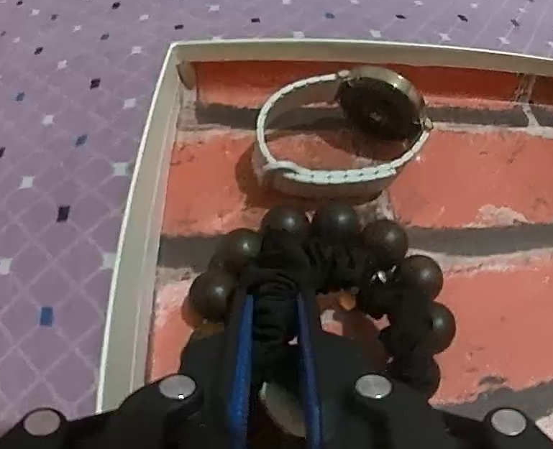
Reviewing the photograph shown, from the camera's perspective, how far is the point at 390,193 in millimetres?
199

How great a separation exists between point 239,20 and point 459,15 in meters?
0.17

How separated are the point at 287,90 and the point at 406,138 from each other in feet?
0.20

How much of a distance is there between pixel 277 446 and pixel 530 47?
0.32 metres

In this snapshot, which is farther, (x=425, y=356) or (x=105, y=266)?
(x=105, y=266)

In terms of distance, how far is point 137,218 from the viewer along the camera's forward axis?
15.8 centimetres

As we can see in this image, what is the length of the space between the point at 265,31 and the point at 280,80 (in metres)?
0.07

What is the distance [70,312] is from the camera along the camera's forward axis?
0.538 ft

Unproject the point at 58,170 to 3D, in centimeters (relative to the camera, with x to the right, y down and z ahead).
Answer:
(-11.2, -2.6, 20.8)

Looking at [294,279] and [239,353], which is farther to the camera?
[294,279]

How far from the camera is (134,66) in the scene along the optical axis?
0.839ft

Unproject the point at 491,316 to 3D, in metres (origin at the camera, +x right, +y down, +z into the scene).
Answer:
(0.087, 0.039, 0.164)

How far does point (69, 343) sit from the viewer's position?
15.7cm

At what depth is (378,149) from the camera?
21.3cm

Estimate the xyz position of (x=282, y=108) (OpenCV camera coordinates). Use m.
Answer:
(0.003, -0.052, 0.195)

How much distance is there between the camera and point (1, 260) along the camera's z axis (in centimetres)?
17.7

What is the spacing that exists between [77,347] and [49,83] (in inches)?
7.18

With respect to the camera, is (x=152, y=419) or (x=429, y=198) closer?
(x=152, y=419)

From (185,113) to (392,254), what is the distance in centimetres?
13.2

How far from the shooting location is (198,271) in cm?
17.5

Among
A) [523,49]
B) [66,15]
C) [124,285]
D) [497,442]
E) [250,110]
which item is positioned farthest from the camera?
[66,15]

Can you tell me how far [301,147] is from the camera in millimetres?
213

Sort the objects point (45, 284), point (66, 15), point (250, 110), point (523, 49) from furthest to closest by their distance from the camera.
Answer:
1. point (66, 15)
2. point (523, 49)
3. point (250, 110)
4. point (45, 284)
